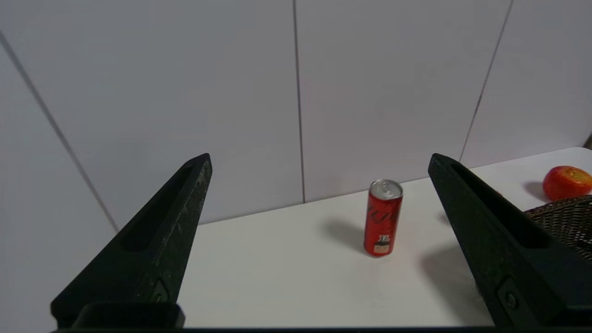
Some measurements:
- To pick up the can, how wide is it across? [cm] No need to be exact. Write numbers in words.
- Five centimetres.
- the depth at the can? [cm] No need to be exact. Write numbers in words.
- Forty-eight centimetres.
